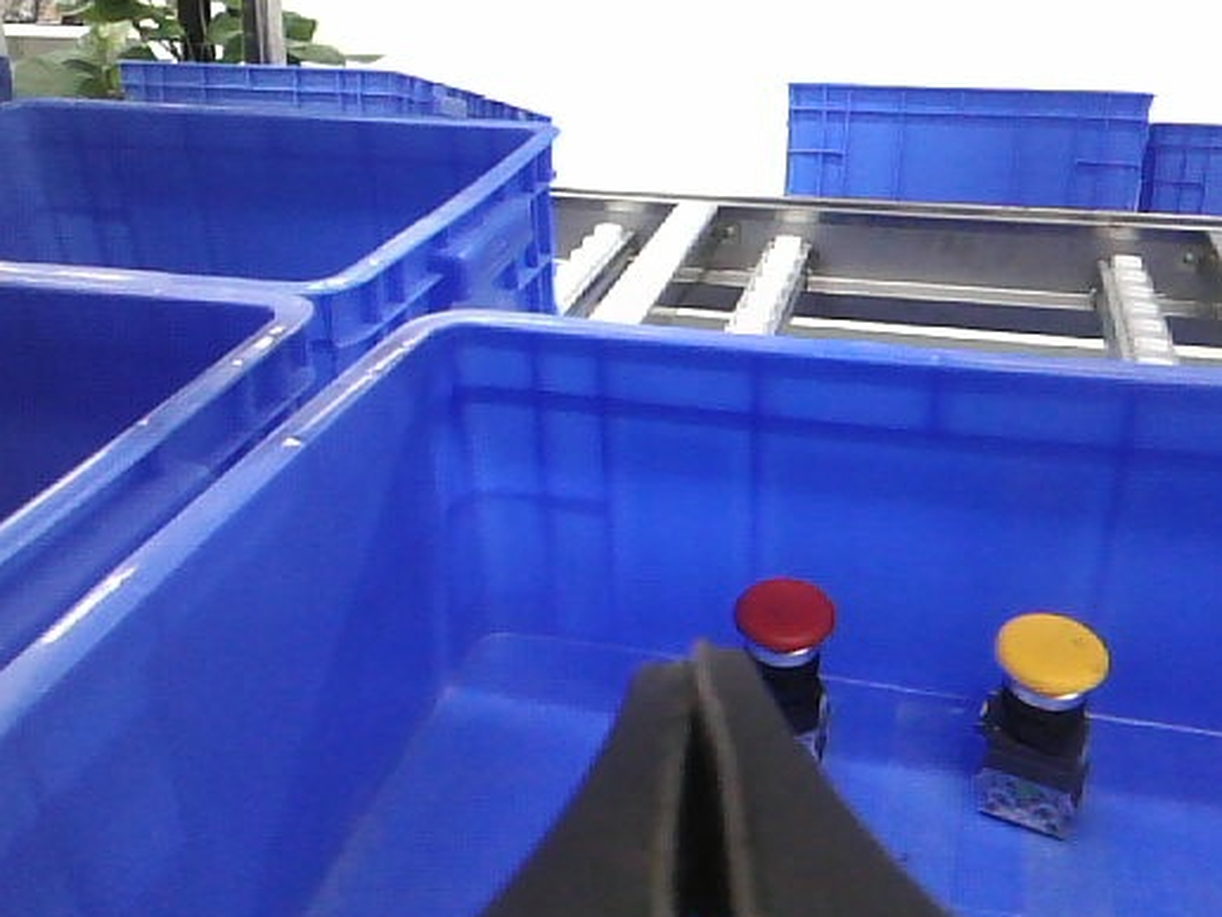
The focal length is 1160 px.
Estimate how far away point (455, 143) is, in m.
0.758
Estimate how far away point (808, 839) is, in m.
0.080
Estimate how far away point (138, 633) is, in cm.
30.6
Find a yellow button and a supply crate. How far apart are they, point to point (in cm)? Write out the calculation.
Yellow button: pixel (1050, 655), depth: about 40.1 cm
Supply crate: pixel (88, 399), depth: about 51.8 cm
Gap in the image plane: about 40.1 cm
Depth gap = 51.8 - 40.1 = 11.7 cm
Straight-line distance = sqrt(gap in the image plane^2 + depth gap^2) = sqrt(40.1^2 + 11.7^2) = 41.8 cm
